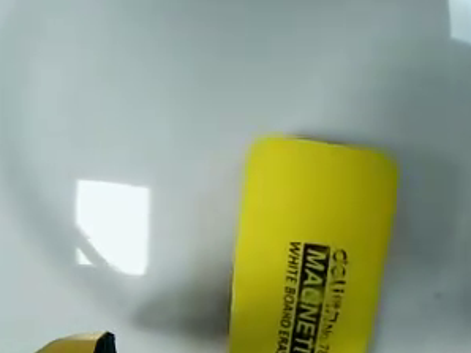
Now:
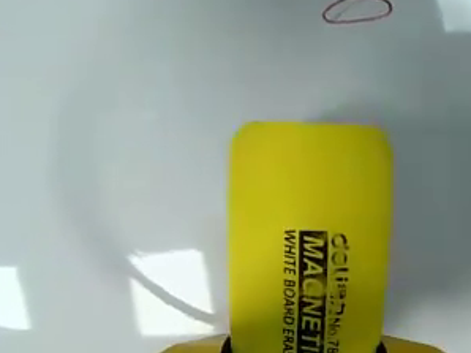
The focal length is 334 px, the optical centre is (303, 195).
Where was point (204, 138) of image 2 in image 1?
[108, 0]
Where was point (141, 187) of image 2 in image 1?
[37, 44]
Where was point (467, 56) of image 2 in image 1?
out of view
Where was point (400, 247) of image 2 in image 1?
hidden
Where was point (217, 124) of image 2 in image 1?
out of view
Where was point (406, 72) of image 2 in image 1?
out of view
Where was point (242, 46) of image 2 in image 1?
out of view
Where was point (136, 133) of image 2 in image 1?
out of view
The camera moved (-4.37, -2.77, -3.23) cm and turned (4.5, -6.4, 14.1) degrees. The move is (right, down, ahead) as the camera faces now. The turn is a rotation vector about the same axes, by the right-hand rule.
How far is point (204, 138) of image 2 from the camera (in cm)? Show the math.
Same point in image 1: (108, 0)
Lens distortion: too large to triangulate
Estimated depth: about 16.3 cm
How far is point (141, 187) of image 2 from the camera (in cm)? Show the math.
Same point in image 1: (37, 44)
Lens distortion: too large to triangulate
Estimated depth: about 16.2 cm
